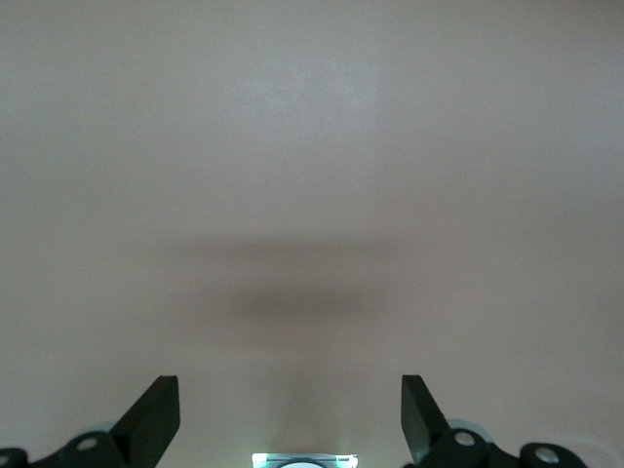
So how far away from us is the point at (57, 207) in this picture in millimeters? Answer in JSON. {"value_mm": 585}
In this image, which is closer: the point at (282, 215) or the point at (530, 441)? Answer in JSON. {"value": "point at (282, 215)"}
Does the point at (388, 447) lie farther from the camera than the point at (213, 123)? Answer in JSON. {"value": true}
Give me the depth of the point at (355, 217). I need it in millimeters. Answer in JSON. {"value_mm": 606}
